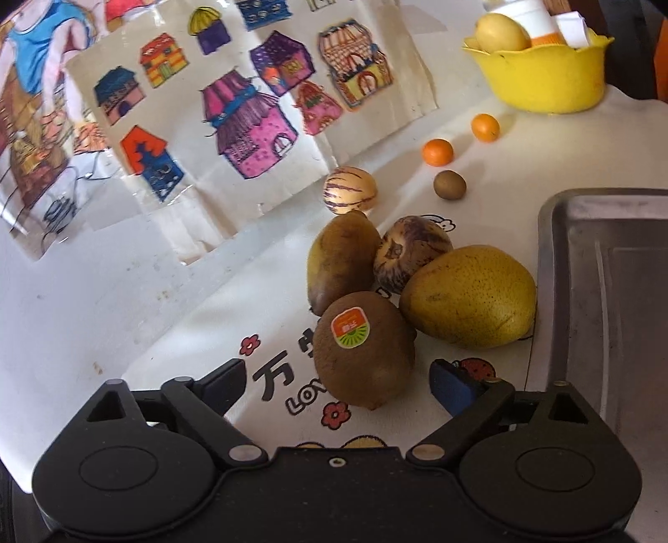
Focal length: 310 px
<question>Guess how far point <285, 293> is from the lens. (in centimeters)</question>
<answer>27.7 centimeters.</answer>
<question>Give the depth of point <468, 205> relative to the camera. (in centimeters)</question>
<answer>24.5 centimeters.</answer>
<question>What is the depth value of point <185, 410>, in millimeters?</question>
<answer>68 millimeters.</answer>
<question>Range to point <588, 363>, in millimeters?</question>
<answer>120 millimeters.</answer>
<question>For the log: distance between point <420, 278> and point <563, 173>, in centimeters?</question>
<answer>20.0 centimeters.</answer>
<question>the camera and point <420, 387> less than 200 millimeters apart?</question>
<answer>Yep.</answer>
